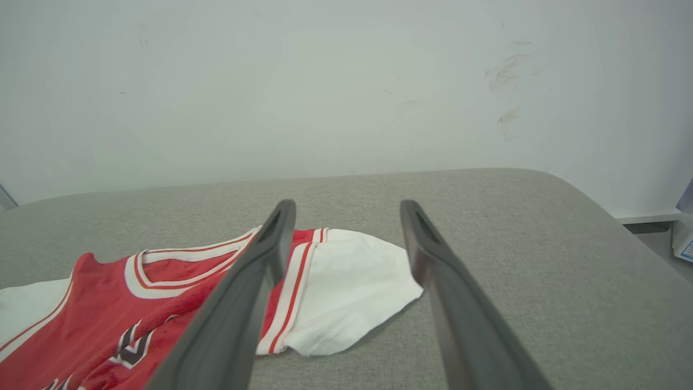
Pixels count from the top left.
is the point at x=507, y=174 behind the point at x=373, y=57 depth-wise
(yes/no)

No

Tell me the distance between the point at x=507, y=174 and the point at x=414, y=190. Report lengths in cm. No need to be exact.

16

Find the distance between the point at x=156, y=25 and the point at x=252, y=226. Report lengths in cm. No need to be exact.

50

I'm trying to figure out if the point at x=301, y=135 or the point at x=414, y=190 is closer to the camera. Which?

point at x=414, y=190

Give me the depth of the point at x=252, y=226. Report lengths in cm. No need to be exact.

34

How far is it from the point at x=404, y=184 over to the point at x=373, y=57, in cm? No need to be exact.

28

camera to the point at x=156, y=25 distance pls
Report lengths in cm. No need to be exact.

52

